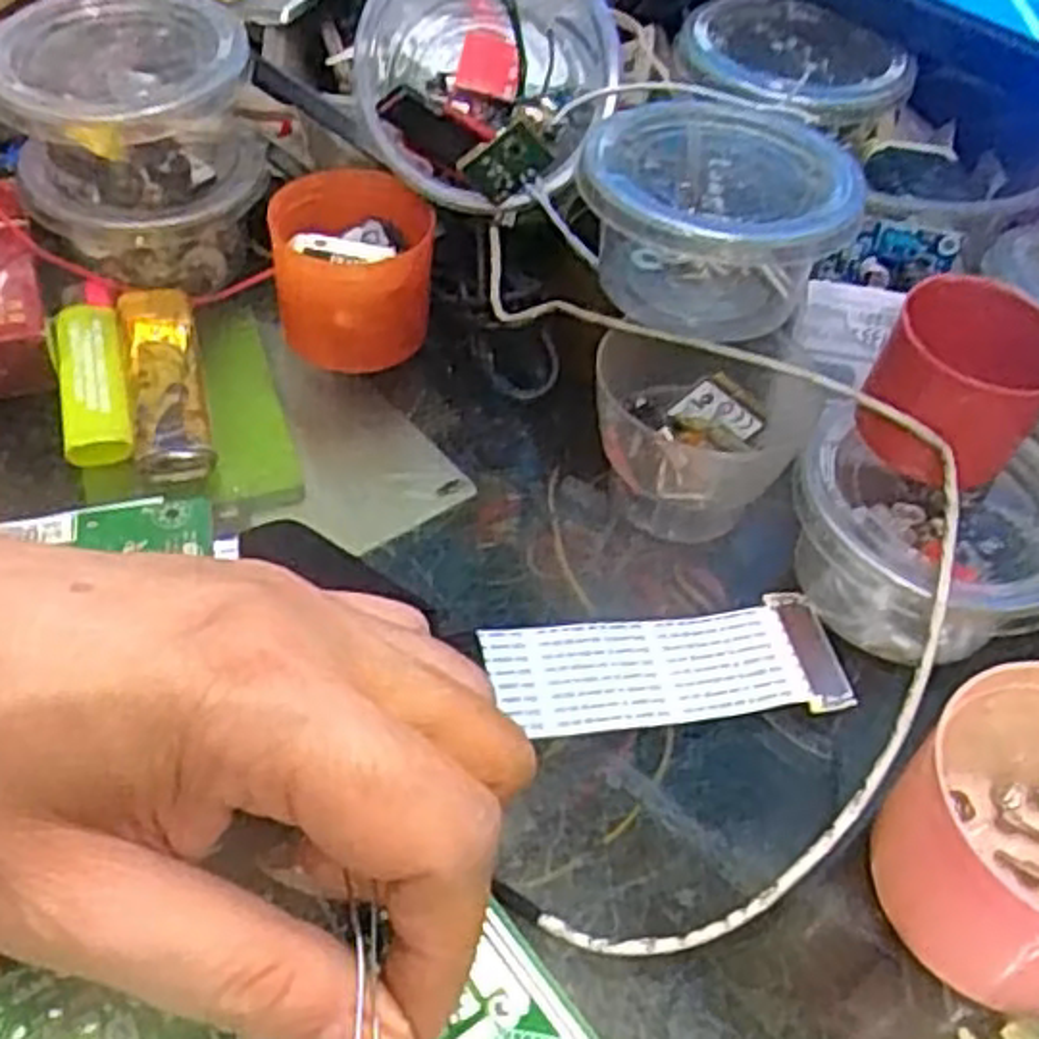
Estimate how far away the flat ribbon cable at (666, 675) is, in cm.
29.7
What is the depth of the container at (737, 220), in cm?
32.1
